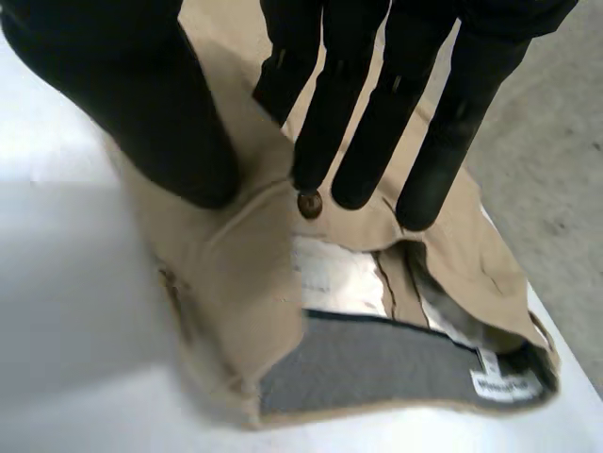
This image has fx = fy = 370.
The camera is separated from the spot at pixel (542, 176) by 559mm.
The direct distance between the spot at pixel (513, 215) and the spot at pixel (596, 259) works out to 122mm.
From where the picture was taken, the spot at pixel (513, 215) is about 586mm away.
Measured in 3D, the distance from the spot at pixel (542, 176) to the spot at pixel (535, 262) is 131mm.
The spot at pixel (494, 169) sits 603mm from the camera.
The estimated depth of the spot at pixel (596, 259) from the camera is 518mm.
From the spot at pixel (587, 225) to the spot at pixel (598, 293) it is 96mm.
